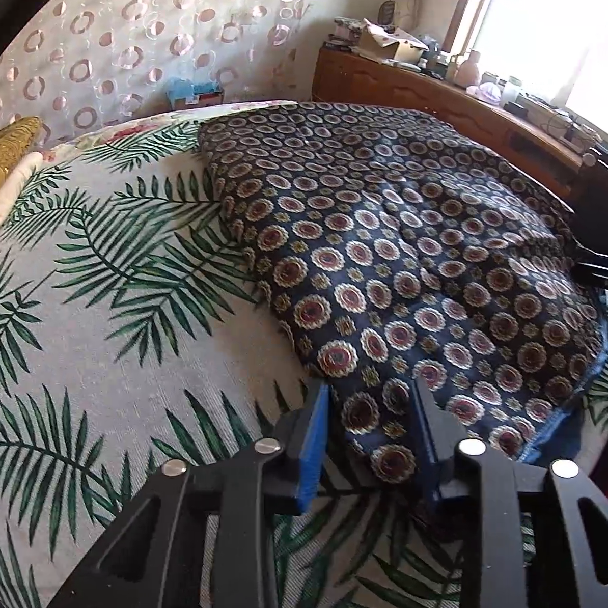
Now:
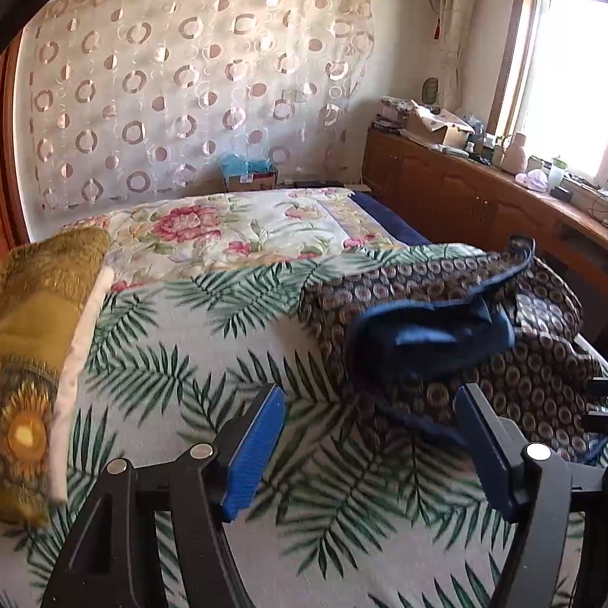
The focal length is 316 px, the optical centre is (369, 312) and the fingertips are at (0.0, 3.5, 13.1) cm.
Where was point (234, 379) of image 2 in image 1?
[118, 197]
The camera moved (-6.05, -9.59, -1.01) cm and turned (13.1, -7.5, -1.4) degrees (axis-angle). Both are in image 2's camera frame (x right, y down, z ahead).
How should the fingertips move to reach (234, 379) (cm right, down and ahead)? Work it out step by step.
Match in image 1: (118, 197)
Lens distortion: too large to triangulate
Depth by eye: about 21.3 cm
Right of the camera: about -9.9 cm
Down from the camera: about 4.9 cm
From the fingertips = (right, down, depth) - fingertips = (-9.9, 4.9, 21.3) - (0.0, 3.5, 13.1) = (-9.9, 1.4, 8.2) cm
If I closed now, would that point be between the fingertips? no
